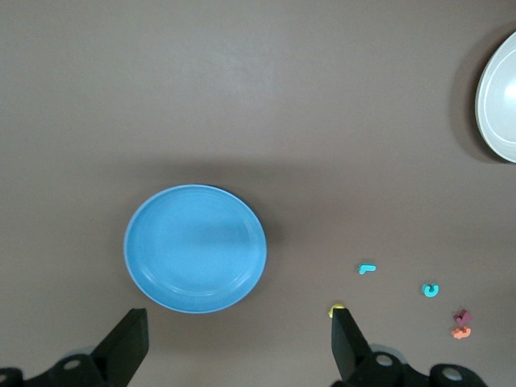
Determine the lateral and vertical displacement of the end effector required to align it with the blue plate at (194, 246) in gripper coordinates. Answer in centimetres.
left by 8.7 centimeters, then down by 3.6 centimeters

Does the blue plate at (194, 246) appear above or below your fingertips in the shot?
above

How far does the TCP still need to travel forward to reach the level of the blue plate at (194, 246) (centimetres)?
around 29.4 centimeters

